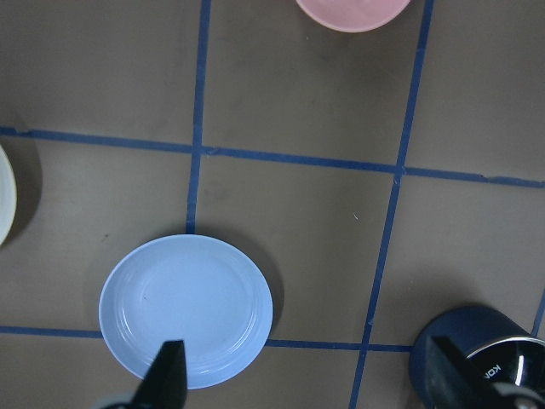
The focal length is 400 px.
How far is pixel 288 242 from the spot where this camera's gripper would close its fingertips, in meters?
0.322

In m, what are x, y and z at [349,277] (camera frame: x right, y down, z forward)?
(0.095, 0.092, 0.501)

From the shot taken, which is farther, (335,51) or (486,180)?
(486,180)

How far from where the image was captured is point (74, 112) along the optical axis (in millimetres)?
424

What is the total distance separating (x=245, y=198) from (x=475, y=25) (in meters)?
0.325

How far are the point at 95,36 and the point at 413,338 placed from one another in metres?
0.528

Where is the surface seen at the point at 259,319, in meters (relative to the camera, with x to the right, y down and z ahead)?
(-0.019, 0.143, 0.490)

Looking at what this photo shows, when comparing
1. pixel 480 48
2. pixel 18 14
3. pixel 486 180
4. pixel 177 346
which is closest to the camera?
pixel 177 346

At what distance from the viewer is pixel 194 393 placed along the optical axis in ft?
1.706

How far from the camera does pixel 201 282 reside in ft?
1.575

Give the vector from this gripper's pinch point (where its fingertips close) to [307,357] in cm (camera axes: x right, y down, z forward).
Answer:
(3.3, 14.4, 36.2)

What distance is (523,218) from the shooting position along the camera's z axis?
0.506 metres

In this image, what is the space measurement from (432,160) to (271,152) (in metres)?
0.194

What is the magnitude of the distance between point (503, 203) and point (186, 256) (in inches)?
15.73

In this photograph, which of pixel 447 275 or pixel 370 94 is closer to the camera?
pixel 370 94

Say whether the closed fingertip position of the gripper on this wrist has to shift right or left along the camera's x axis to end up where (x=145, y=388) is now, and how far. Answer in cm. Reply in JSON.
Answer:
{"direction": "left", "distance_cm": 4.9}

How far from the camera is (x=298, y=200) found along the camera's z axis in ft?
1.546

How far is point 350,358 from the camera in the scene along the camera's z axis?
0.529 m

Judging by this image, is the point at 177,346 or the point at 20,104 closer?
the point at 177,346

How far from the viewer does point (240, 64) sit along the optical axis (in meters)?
0.429

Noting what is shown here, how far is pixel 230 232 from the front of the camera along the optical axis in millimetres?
473

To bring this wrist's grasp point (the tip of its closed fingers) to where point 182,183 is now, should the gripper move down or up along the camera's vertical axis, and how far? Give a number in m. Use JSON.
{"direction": "up", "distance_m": 0.082}

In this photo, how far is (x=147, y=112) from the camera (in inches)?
17.01

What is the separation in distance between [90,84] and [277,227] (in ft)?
0.845

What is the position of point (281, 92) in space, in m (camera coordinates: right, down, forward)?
(0.008, -0.125, 0.440)

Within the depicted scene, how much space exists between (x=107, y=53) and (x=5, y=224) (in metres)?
0.214

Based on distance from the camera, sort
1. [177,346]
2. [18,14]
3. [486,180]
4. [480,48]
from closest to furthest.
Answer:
[177,346]
[18,14]
[480,48]
[486,180]
